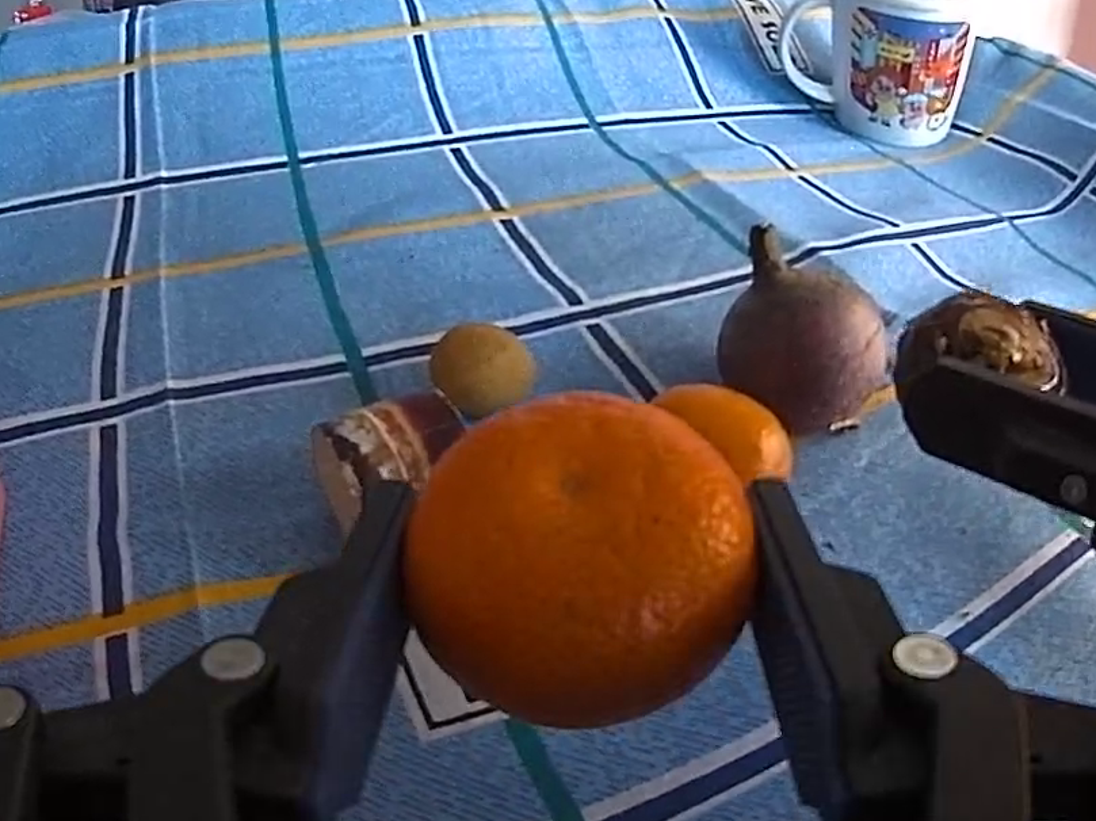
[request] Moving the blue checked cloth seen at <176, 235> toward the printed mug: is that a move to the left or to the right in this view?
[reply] right
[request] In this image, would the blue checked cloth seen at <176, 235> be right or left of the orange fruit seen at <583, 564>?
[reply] left
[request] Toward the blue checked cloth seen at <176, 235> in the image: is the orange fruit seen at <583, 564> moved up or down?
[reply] up
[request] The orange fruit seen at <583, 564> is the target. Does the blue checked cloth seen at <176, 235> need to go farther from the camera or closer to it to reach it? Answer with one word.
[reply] closer
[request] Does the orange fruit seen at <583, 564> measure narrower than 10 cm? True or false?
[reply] True.
